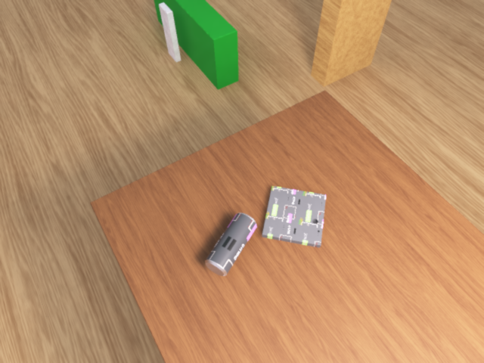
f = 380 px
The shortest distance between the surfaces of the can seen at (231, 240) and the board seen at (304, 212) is 1.6 centimeters.
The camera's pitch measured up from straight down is 34 degrees.
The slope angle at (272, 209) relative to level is 0 degrees.
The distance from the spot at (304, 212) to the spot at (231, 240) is 18.9 centimeters.
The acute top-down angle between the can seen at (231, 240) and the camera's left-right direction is 60 degrees.
